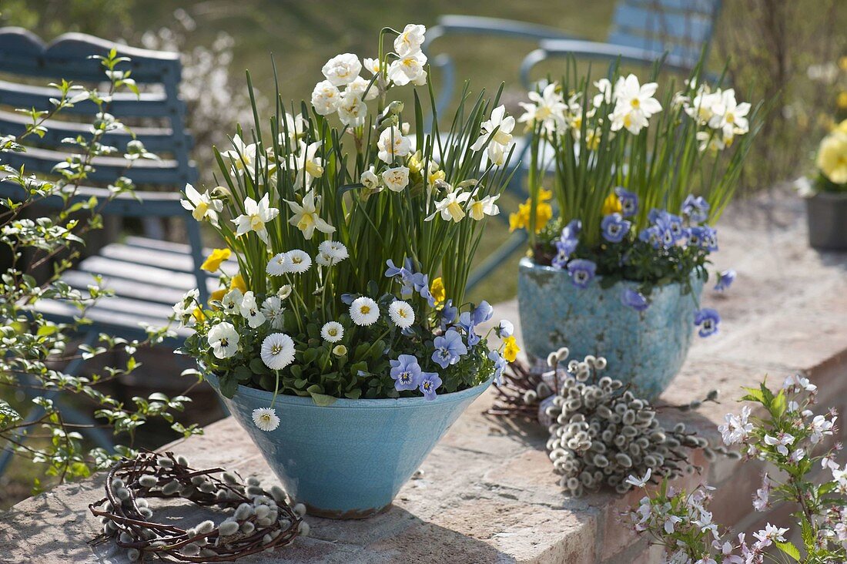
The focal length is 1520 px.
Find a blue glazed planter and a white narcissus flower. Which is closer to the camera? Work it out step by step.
Blue glazed planter: pixel (348, 445), depth ≈ 145.9 cm
White narcissus flower: pixel (634, 105), depth ≈ 171.3 cm
Depths: 145.9 < 171.3
Answer: blue glazed planter
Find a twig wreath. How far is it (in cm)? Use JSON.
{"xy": [203, 491], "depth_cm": 154.6}
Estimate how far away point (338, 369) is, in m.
1.438
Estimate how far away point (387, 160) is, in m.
1.412
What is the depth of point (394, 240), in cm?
146.0
